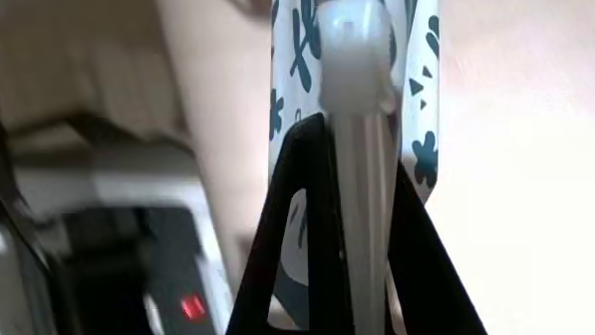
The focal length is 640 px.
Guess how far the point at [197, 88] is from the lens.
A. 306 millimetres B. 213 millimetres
A

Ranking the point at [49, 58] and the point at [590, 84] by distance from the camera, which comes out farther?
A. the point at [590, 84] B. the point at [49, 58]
B

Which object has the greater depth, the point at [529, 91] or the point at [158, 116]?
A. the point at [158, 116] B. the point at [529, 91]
A

